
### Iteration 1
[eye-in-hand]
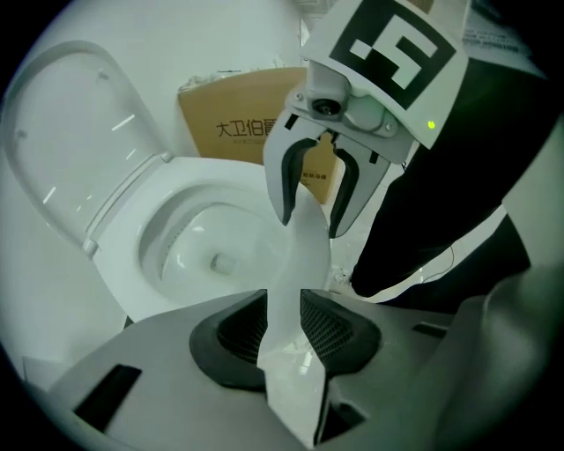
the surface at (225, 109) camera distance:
456mm
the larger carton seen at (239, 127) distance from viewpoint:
521mm
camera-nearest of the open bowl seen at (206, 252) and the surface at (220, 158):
the open bowl seen at (206, 252)
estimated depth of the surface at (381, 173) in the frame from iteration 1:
88mm

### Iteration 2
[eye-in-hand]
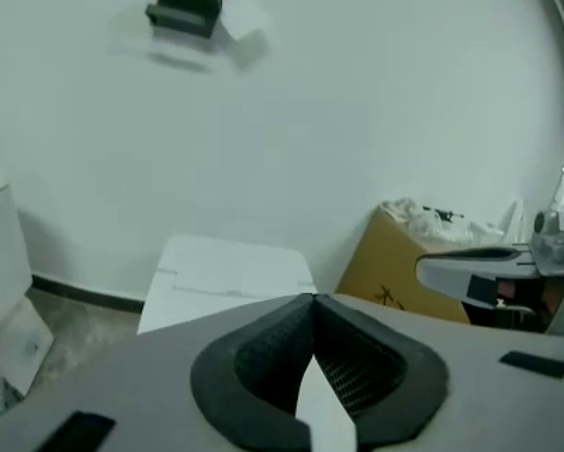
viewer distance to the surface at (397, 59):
499mm
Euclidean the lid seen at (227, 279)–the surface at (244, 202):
256mm
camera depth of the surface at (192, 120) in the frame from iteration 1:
513mm
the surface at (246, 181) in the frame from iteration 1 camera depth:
256mm
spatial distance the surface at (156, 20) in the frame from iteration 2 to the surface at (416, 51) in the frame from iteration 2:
801mm
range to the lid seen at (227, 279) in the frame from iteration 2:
485mm
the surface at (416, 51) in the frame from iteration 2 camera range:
487mm
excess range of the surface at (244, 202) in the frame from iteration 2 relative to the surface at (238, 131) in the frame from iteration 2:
111mm
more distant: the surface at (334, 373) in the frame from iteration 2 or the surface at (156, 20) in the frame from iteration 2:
the surface at (156, 20) in the frame from iteration 2
